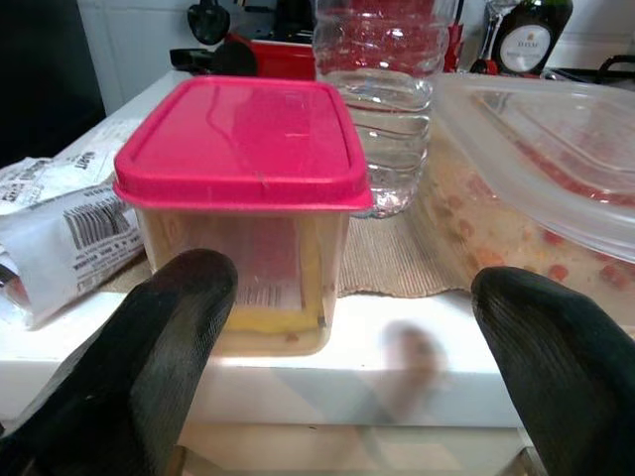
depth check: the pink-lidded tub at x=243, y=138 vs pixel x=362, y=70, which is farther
Pixel x=362, y=70 is farther.
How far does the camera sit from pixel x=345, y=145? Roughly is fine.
12 cm or so.
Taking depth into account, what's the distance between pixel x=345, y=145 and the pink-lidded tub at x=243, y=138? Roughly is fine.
3 cm
